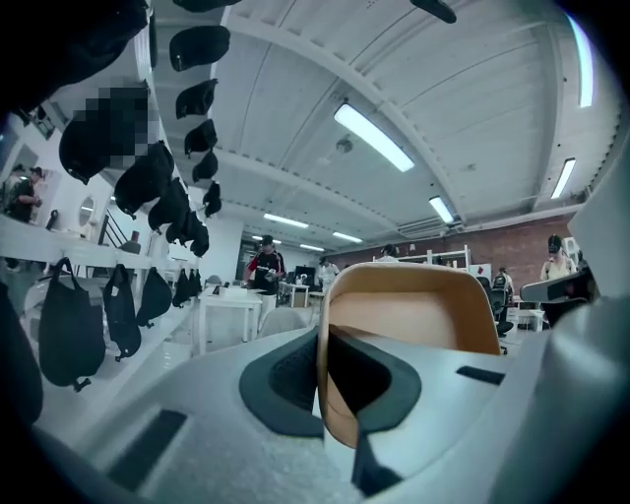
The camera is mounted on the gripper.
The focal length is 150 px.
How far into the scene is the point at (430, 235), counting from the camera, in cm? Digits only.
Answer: 393.0
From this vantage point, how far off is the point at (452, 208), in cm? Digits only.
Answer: 285.2
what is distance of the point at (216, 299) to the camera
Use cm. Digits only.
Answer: 118.7
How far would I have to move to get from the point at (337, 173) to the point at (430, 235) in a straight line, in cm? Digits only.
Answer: 349.3
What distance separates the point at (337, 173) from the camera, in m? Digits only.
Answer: 2.544
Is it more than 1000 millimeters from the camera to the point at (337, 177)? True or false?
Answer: True
